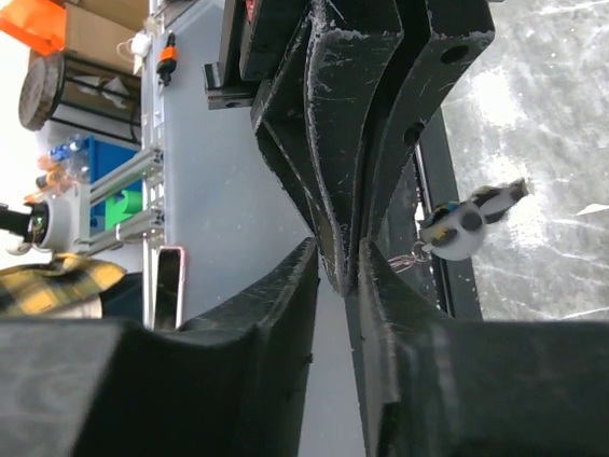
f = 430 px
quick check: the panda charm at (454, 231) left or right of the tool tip right
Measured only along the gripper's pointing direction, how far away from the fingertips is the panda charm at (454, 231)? about 18 millimetres
